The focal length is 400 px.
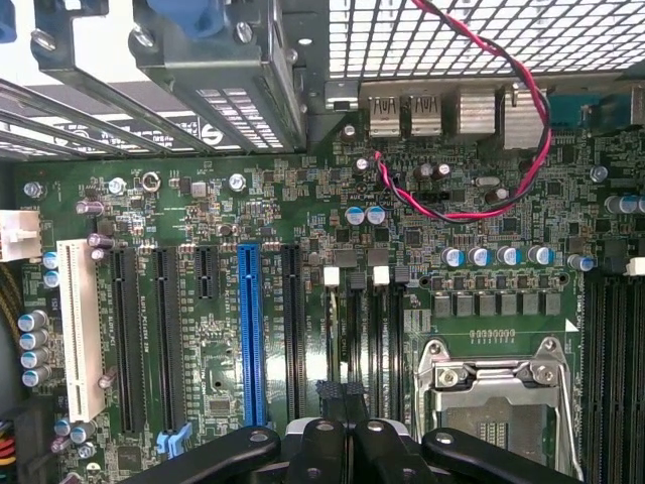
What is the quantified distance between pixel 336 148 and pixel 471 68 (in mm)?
69

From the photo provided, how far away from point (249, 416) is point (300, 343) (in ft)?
0.143

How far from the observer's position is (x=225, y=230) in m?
0.192

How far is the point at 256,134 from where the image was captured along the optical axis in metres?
0.147

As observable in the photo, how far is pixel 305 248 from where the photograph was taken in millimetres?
192

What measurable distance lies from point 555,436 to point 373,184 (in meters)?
0.153

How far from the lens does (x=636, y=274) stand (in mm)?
173

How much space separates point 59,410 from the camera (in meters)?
0.197

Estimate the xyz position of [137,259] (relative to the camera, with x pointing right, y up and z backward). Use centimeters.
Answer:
(-9.0, -0.6, -19.4)

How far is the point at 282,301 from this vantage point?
0.194 m

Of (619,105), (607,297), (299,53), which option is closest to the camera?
(299,53)

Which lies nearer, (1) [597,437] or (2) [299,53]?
(2) [299,53]

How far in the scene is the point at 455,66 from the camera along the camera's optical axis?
14.1 cm

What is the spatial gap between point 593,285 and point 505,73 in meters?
0.110

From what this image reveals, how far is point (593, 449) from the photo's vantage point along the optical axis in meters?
0.194

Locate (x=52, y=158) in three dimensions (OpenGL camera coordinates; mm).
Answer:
(-127, 42, -185)

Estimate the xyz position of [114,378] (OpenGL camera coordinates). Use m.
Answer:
(-0.101, -0.065, -0.193)

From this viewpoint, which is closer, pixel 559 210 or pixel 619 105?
pixel 619 105

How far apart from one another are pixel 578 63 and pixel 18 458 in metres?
0.283

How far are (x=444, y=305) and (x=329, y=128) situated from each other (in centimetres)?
10.0

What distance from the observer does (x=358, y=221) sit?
18.3cm

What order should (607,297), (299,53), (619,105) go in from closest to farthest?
(299,53)
(619,105)
(607,297)
